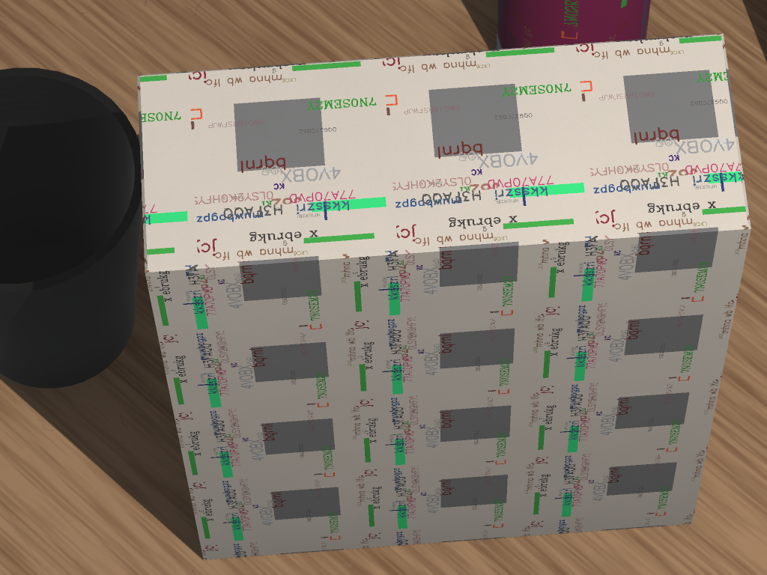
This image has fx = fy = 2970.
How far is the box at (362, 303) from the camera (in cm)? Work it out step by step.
True size ≈ 16.0 cm
Edge pixels: (154, 318), (740, 276)
Size in pixels = √((740 − 154)² + (318 − 276)²) = 588 px
Depth = focal length × true size / size in pixels = 2970 × 16.0 / 588 = 80.8 cm
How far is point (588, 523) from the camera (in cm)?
96.6
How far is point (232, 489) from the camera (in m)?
0.918
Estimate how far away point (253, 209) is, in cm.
78.9
